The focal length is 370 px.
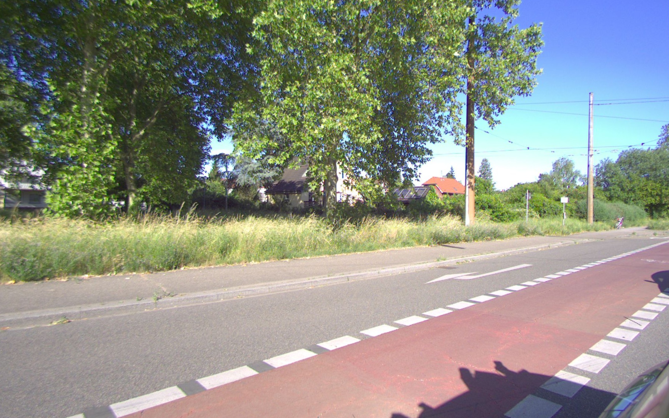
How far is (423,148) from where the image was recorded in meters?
17.7

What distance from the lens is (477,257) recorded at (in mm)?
11993

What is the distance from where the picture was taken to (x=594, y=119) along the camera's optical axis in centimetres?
2975

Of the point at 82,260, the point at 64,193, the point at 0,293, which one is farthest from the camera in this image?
the point at 64,193

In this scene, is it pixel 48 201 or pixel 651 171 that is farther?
pixel 651 171

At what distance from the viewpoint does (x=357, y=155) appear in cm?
1191

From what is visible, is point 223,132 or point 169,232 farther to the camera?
point 223,132

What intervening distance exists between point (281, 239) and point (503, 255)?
7830 millimetres

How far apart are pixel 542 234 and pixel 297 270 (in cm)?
1752

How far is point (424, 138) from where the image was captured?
17.0 meters

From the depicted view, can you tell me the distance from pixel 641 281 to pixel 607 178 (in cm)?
5749

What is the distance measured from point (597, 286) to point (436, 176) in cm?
7181

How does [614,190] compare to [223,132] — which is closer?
[223,132]

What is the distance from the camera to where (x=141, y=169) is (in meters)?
17.7

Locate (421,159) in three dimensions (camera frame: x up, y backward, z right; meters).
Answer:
(2.16, -17.25, 3.96)

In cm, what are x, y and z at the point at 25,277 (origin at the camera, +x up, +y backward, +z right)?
(-121, -676, -564)

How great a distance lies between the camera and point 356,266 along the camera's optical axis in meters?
9.35

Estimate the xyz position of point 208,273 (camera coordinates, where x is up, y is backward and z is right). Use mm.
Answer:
(-1313, -7892, -2657)

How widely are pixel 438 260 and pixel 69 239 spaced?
29.3ft

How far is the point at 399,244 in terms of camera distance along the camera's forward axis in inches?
524

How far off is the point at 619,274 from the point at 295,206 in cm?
3325

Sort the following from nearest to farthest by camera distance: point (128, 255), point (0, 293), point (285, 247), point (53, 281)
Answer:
point (0, 293)
point (53, 281)
point (128, 255)
point (285, 247)

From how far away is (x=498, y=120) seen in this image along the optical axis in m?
16.4
